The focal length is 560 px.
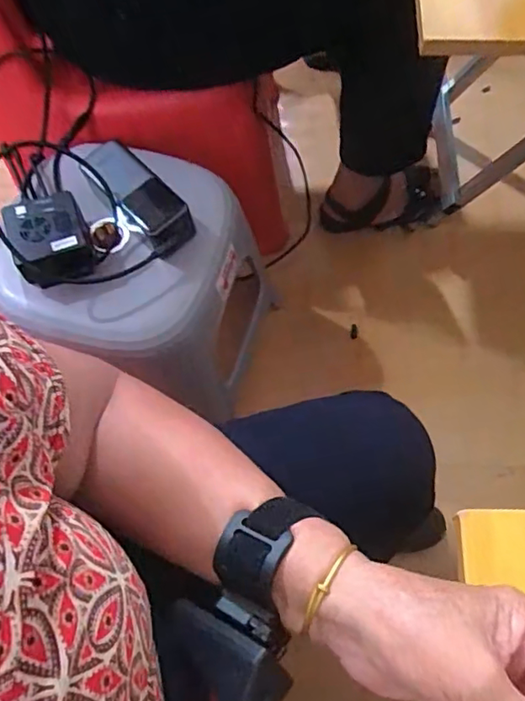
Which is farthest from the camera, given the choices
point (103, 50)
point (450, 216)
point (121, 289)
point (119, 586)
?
point (450, 216)

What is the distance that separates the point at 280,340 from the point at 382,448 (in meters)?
0.51

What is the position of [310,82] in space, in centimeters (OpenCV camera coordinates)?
(9.5, -52.0, 112.1)

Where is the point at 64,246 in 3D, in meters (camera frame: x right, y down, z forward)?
(-0.202, -0.105, 0.600)

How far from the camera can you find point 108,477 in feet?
0.99

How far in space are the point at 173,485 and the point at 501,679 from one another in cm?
17.6

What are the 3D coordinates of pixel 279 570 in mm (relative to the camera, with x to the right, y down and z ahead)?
(8, 104, 259)

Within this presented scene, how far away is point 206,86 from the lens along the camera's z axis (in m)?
0.77

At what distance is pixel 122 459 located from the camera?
0.991ft

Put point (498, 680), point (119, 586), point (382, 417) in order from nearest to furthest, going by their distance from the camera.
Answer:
point (498, 680), point (119, 586), point (382, 417)

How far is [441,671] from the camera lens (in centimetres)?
21.3

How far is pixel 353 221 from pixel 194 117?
34.2cm

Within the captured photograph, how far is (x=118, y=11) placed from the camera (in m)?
0.67

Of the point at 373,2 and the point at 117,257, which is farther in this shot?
the point at 373,2

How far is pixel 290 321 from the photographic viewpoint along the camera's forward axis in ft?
3.08

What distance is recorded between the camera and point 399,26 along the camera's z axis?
2.504 ft

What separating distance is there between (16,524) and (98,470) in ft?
0.32

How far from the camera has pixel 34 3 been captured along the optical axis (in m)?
0.68

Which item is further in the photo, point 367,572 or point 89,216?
point 89,216

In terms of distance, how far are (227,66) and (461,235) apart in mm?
488

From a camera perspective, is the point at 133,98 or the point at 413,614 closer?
the point at 413,614

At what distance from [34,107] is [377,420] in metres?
0.59

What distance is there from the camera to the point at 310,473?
427mm
